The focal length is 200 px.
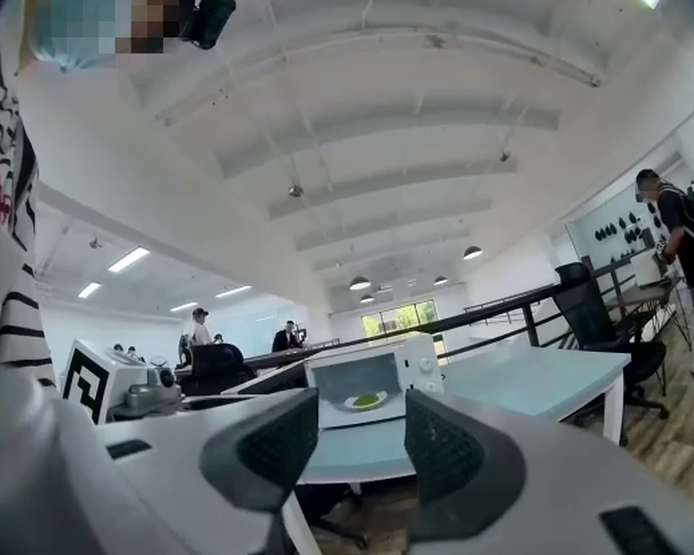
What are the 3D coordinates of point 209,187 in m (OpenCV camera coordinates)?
(-1.925, -1.267, 2.424)

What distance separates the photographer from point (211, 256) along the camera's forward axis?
7.781 ft

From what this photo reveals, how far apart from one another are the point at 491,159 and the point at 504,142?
525mm

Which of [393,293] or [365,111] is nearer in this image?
[365,111]

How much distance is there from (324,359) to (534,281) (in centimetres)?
586.8

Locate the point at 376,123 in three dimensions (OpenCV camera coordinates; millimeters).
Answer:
(397, -2202, 2495)

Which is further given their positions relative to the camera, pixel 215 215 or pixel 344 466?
pixel 215 215

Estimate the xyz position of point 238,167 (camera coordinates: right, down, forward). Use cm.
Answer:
(-160.5, -163.3, 262.5)

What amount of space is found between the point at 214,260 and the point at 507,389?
9.980 ft

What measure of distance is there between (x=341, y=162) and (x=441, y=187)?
2.395 m

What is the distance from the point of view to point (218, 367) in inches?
35.95

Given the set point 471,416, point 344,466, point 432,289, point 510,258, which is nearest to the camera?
point 471,416

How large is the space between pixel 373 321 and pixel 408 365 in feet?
18.092

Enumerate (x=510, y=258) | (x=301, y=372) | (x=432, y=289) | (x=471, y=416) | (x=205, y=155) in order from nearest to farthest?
(x=471, y=416), (x=301, y=372), (x=205, y=155), (x=510, y=258), (x=432, y=289)

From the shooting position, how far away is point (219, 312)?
5183 millimetres

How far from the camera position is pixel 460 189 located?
4178mm

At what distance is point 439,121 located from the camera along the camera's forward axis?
2.410 m

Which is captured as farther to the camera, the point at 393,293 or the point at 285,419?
the point at 393,293

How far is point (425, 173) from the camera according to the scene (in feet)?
12.135

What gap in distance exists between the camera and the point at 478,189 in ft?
13.809

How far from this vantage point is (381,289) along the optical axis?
20.736 ft

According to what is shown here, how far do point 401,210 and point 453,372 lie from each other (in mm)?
4457

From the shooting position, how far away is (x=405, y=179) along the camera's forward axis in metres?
3.742
